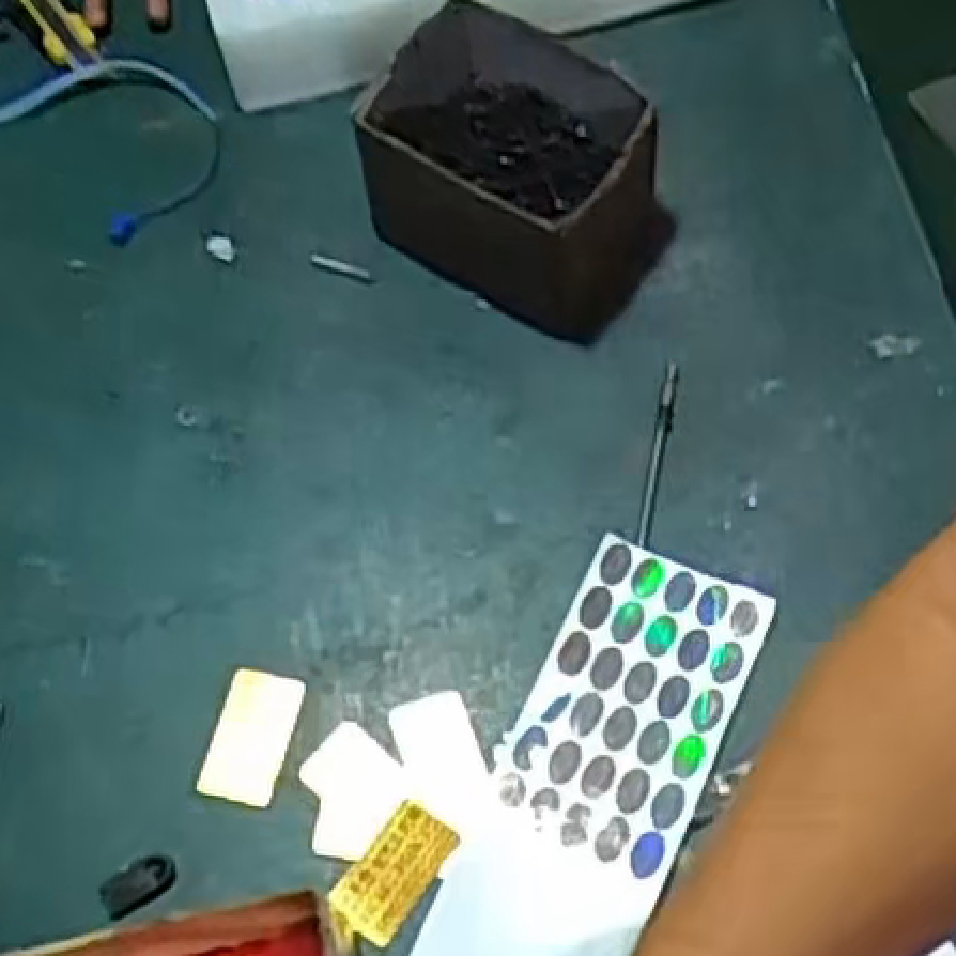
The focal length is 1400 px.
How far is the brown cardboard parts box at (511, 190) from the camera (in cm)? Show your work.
Endpoints: (368, 87), (660, 256)
Real size ≈ 18.3 cm
Size in the image = √((660 − 368)² + (256 − 87)²) = 337 px
Depth = focal length × real size / size in the image = 1400 × 18.3 / 337 = 76.0 cm
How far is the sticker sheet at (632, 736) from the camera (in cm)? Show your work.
Endpoints: (713, 576), (571, 885)
Real size ≈ 16.8 cm
Size in the image = √((713 − 571)² + (885 − 576)²) = 340 px
Depth = focal length × real size / size in the image = 1400 × 16.8 / 340 = 69.2 cm
